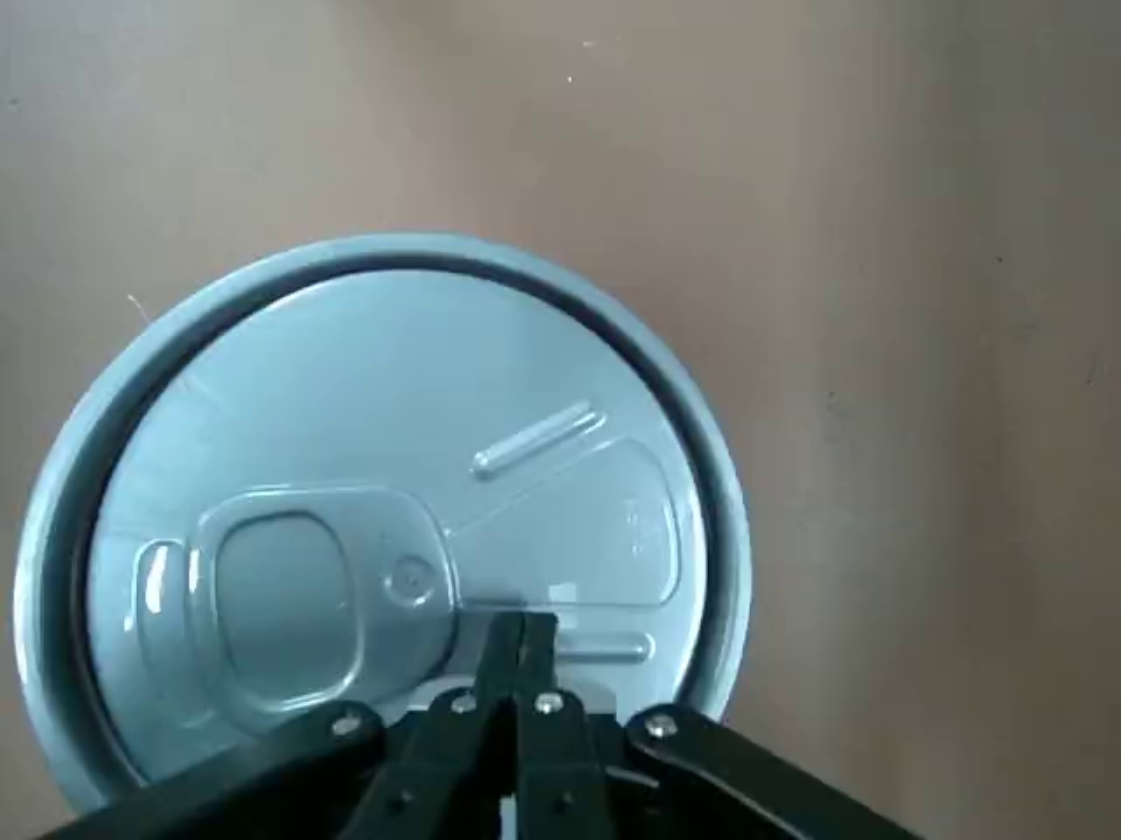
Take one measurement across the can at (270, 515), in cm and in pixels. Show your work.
Real size: about 15.9 cm
Endpoints: (20, 553), (725, 447)
Size in pixels = sqrt((725 - 20)^2 + (553 - 447)^2) = 713 px
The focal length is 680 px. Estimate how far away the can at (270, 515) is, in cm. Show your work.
Distance from the camera = focal length * real size / size in pixels = 680 * 15.9 / 713 = 15.2 cm
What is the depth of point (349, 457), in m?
0.159
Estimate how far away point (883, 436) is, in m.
0.412
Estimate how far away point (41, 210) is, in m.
0.339
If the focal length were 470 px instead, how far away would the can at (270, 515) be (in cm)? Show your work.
Distance from the camera = focal length * real size / size in pixels = 470 * 15.9 / 713 = 10.5 cm
